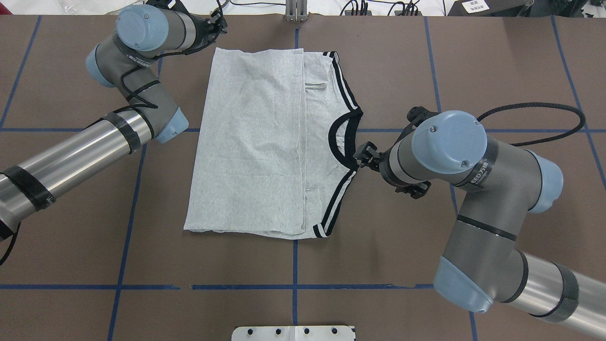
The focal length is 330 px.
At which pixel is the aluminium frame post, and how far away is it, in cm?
(295, 10), 99.2 cm
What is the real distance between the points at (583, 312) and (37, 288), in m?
1.012
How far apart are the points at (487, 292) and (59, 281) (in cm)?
86.5
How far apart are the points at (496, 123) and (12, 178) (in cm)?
105.8
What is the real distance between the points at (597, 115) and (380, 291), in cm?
80.1
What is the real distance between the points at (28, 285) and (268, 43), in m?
0.863
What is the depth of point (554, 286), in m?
0.415
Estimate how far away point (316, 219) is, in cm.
79.2
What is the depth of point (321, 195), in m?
0.823
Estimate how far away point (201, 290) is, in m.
0.752
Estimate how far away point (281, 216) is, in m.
0.796
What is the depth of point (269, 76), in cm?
93.7
